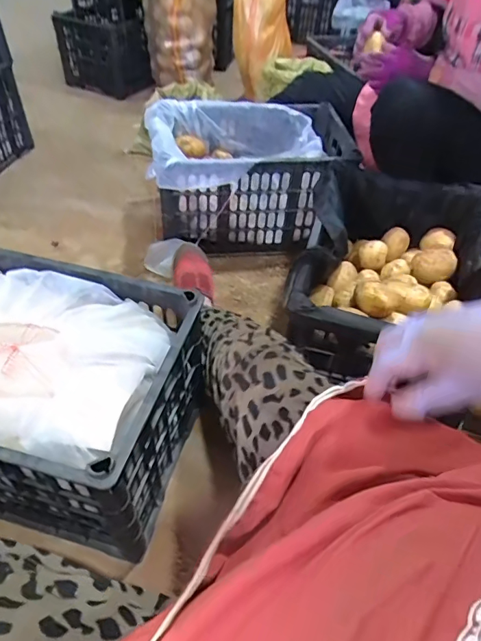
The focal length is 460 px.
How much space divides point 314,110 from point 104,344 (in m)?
0.871

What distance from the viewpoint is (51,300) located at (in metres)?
0.715

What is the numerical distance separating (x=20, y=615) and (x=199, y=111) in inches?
44.25

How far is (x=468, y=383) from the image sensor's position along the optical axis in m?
0.367

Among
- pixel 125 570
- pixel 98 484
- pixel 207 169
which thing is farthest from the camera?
pixel 207 169

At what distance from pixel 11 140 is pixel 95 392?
1.206 metres

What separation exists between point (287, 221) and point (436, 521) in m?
0.968

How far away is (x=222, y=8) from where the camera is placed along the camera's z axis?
1.812 m

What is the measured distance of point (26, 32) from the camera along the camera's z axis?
67.22 inches

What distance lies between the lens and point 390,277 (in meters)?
0.924

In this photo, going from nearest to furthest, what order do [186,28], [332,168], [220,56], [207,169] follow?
[332,168] < [207,169] < [186,28] < [220,56]

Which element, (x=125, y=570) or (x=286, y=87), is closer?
(x=125, y=570)

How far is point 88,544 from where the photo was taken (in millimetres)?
722

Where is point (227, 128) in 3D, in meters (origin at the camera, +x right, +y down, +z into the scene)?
(-0.036, -0.512, 1.219)

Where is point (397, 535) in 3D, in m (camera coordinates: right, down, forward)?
(0.090, 0.124, 0.263)

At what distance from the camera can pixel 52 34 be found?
5.672 feet

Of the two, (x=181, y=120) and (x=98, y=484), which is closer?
(x=98, y=484)

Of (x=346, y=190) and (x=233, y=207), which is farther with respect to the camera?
(x=233, y=207)

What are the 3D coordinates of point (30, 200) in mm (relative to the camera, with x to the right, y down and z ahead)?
(-600, -344, 1309)

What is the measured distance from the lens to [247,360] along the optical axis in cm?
62.2

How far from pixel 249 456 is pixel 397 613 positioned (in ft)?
1.102

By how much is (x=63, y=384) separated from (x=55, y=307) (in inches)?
5.78

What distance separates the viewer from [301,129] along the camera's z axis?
120.9 centimetres
